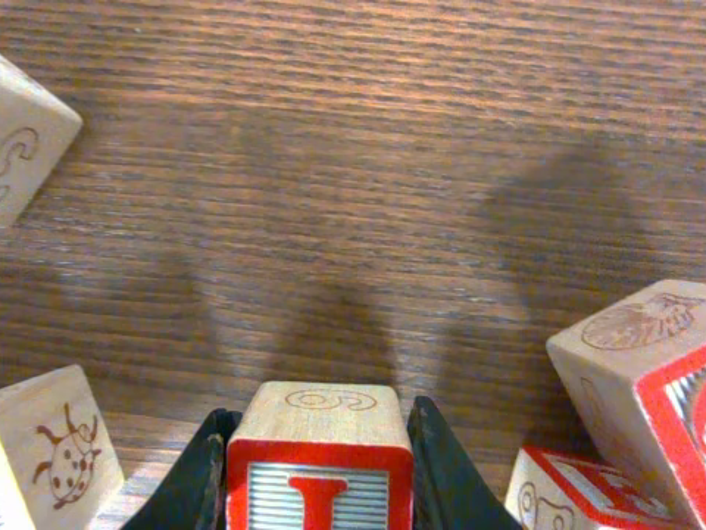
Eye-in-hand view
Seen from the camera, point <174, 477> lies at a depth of 7 cm.
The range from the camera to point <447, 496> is 7 cm.
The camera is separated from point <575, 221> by 11 cm.
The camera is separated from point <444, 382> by 11 cm.
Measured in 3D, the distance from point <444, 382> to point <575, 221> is 4 cm.
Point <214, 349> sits 10 cm from the camera.
